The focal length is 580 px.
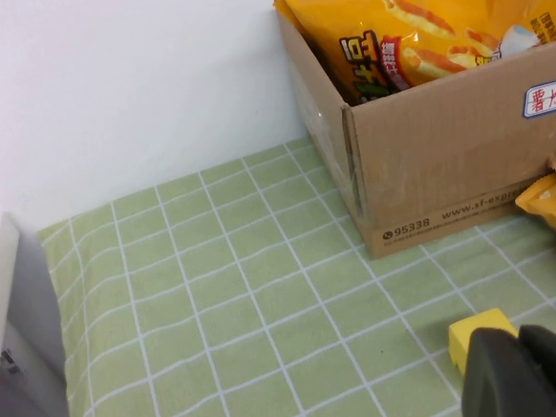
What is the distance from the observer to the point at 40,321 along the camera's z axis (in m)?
0.743

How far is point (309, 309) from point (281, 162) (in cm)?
21.6

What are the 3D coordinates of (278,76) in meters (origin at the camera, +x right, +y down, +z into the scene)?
(0.001, -0.144, 0.635)

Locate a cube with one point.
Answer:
(467, 330)

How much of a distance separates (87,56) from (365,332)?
0.373m

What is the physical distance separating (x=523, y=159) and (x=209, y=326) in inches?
11.36

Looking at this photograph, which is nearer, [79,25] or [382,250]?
[382,250]

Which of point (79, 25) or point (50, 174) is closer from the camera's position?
point (79, 25)

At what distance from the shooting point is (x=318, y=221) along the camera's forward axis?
559mm

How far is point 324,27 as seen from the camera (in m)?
0.490

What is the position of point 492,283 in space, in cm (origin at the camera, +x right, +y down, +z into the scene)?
(17.1, 6.0, 45.9)

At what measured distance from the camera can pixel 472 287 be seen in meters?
0.461

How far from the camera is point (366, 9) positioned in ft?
1.546

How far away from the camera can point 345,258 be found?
20.22 inches

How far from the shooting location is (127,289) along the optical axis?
1.779 feet

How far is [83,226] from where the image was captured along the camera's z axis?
0.638 meters

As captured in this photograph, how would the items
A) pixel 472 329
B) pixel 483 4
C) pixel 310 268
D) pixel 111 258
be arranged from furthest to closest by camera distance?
pixel 111 258 → pixel 310 268 → pixel 483 4 → pixel 472 329
